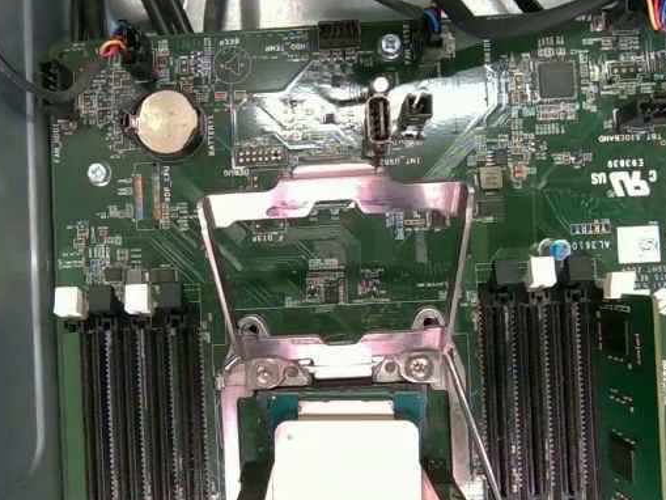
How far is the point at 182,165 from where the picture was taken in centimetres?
16.5

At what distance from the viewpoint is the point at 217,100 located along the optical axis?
166 millimetres

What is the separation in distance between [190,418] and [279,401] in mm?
30

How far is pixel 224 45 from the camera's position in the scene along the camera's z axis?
167mm

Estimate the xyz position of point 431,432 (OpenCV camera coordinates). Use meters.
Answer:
(0.030, 0.056, 0.159)

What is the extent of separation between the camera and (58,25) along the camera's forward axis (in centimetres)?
17.5

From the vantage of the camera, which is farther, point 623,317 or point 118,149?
point 118,149

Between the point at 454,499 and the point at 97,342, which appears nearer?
the point at 454,499

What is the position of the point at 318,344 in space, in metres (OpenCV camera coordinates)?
(-0.004, 0.029, 0.157)

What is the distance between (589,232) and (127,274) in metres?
0.146

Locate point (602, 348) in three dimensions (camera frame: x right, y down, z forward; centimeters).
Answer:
(7.8, 2.9, 15.2)

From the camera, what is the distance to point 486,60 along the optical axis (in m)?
0.167

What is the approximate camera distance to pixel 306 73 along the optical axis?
16.6cm

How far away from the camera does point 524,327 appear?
0.159 m

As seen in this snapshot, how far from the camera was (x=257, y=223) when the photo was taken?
0.538 feet

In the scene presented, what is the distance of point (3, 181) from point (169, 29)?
0.245ft

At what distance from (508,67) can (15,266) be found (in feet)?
0.531

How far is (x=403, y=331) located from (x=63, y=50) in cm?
14.1

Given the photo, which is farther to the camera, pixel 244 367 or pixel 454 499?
pixel 244 367

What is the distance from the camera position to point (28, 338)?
152mm

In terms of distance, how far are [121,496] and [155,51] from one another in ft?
0.466
